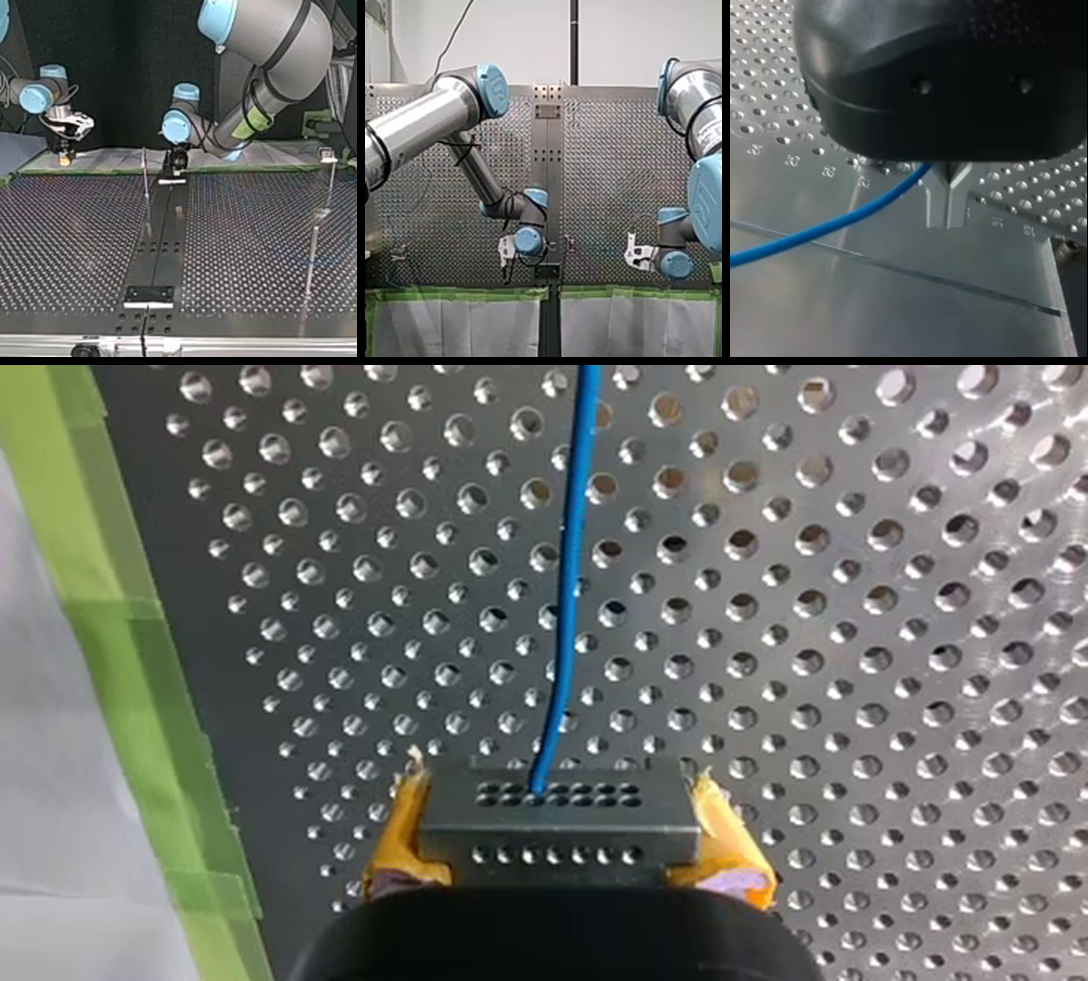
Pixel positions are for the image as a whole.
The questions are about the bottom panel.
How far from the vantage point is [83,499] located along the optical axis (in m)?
0.259

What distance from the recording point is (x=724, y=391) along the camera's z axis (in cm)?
21.3

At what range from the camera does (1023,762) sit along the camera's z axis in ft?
0.828

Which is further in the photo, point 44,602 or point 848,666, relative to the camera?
point 44,602

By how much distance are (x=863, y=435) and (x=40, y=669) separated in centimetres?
30.4

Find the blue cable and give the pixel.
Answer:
(567, 597)

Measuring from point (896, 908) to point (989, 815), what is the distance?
0.162ft

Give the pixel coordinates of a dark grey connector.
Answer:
(558, 815)

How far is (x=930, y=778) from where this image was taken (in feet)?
0.855

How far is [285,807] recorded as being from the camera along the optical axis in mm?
313

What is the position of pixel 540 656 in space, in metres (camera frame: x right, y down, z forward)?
(-0.002, -0.013, 0.261)

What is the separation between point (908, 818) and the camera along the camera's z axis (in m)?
0.269

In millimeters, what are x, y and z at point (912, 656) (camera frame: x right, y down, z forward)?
(113, -12, 240)

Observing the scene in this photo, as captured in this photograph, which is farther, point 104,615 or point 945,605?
point 104,615

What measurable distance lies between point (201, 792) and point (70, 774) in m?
0.062

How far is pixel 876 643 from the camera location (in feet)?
0.788

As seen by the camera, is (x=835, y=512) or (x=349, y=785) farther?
(x=349, y=785)

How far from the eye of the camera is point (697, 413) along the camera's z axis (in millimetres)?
216
